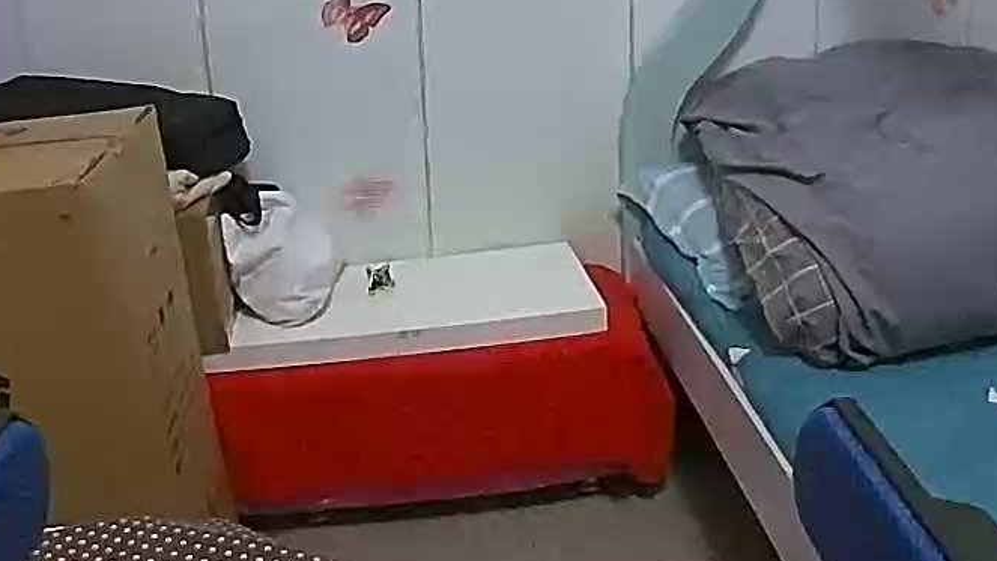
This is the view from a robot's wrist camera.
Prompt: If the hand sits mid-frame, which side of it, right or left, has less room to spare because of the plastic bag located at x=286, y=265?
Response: left

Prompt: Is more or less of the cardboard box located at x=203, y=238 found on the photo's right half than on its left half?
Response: less

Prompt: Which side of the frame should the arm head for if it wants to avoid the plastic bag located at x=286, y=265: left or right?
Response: right

